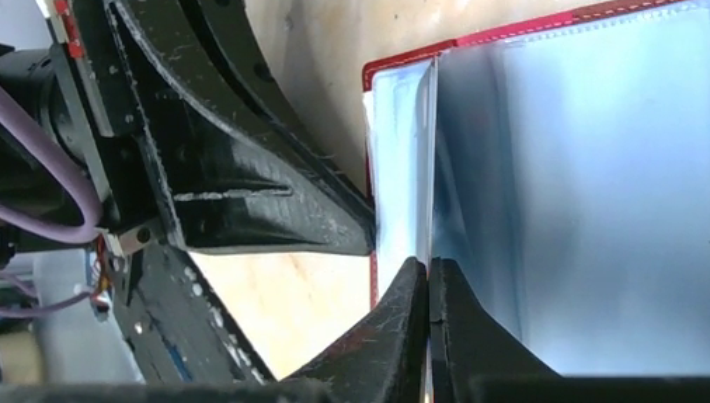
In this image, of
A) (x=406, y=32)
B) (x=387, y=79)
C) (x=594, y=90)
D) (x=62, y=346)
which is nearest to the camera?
(x=594, y=90)

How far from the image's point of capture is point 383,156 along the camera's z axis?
0.198m

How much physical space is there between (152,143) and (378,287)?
98mm

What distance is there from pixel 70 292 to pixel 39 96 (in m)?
0.465

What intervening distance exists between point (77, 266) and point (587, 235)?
61.3 centimetres

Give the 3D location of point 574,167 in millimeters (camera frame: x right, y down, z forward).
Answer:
(54, -8, 143)

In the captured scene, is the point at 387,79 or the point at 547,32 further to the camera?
the point at 387,79

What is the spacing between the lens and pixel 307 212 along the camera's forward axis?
223mm

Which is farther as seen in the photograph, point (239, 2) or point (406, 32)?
point (239, 2)

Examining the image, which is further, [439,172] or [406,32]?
[406,32]

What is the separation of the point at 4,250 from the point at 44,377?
38.4 centimetres

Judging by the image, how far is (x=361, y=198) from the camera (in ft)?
0.722

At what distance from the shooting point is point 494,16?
0.178 meters

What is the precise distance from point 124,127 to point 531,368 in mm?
189

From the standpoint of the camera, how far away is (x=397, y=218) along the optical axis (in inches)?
7.67

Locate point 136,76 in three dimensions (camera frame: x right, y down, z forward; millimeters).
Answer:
(-75, -44, 226)

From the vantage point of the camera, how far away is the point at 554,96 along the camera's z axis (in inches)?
5.80

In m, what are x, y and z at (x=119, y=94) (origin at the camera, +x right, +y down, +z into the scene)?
(-0.081, -0.038, 0.228)

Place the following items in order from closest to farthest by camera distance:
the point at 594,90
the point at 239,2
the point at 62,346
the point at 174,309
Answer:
1. the point at 594,90
2. the point at 239,2
3. the point at 174,309
4. the point at 62,346

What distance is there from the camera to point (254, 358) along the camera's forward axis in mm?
329

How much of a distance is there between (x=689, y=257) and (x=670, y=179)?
17mm

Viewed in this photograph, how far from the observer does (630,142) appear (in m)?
0.130

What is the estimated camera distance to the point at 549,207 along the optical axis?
0.495ft
